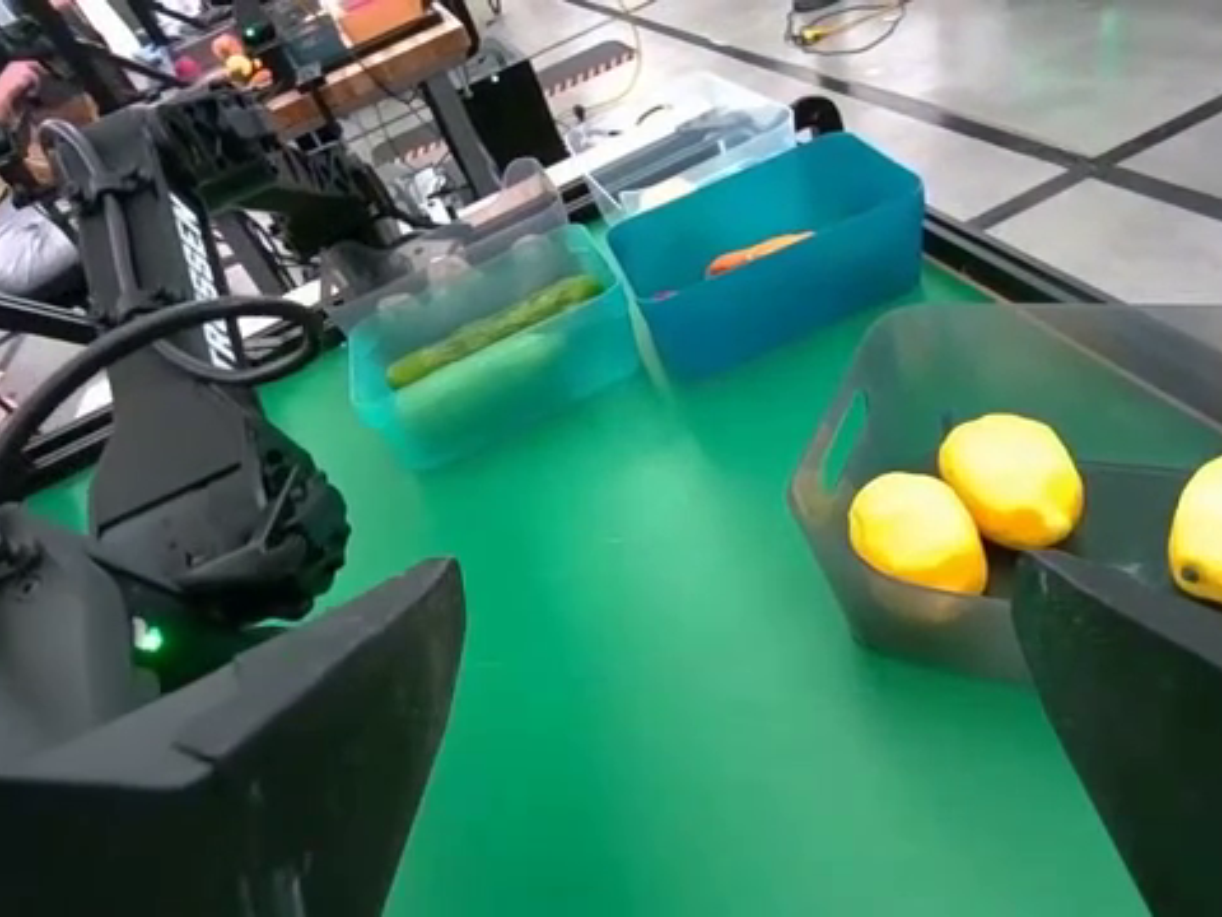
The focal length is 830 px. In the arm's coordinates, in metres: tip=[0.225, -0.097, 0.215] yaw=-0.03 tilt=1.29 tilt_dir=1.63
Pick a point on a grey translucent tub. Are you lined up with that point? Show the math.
Grey translucent tub: at (1108, 357)
Going straight down, the gripper lands: below the picture
Gap right in the picture: about 0.150 m
Gap up in the picture: about 0.240 m
Picture right, in the arm's axes = (cos(yaw), sin(yaw)) = (cos(-0.03), sin(-0.03)) = (1.000, -0.030)
Picture up, in the arm's axes = (-sin(yaw), cos(yaw)) = (0.030, 1.000)
Move = gap right * picture right + gap up * picture up = 0.150 * (1.000, -0.030) + 0.240 * (0.030, 1.000) = (0.157, 0.235) m
Target = tip + move = (0.225, -0.097) + (0.157, 0.235) = (0.382, 0.138) m
Length of the move = sqrt(0.157^2 + 0.235^2) = 0.283 m
Lined up (within 0.02 m)? 0.283 >= 0.02, so no
